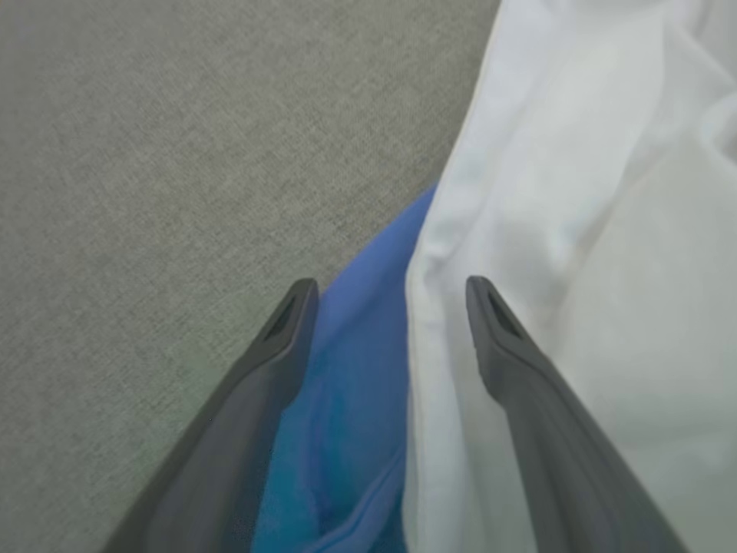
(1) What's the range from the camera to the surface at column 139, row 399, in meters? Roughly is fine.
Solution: It's 0.12m away.
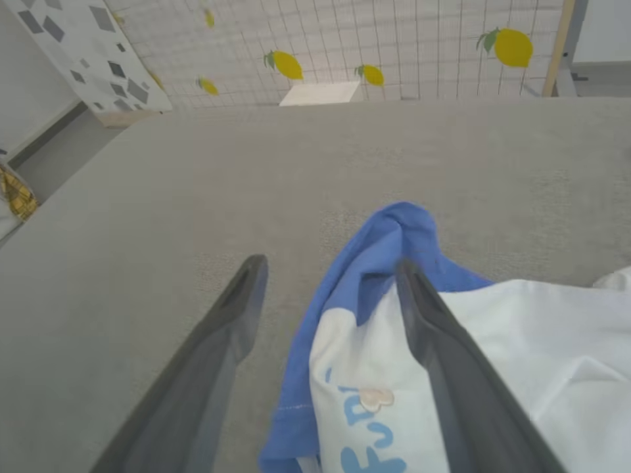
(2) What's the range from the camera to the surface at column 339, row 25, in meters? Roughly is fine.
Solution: It's 0.81m away.
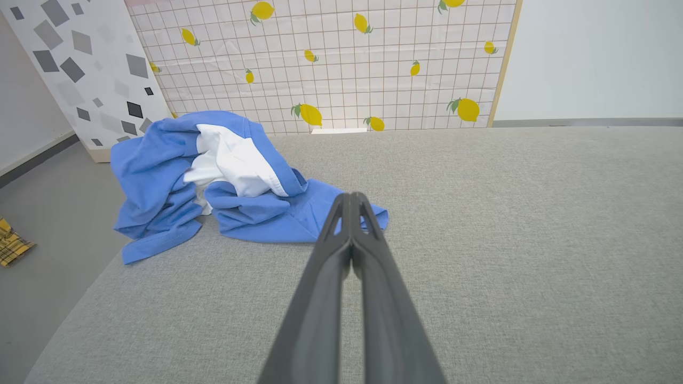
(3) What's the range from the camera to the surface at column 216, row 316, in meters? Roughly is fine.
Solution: It's 0.23m away.
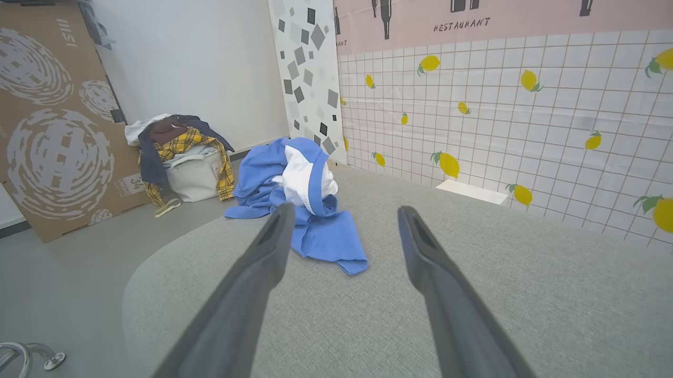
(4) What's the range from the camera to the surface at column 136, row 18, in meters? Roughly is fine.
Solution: It's 1.23m away.
